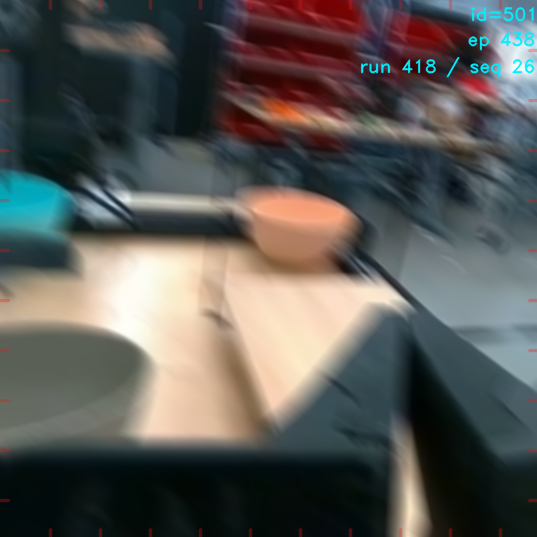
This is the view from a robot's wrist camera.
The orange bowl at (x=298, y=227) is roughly 5.2 in across.
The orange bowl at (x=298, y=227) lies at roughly 26.3 in from the camera.
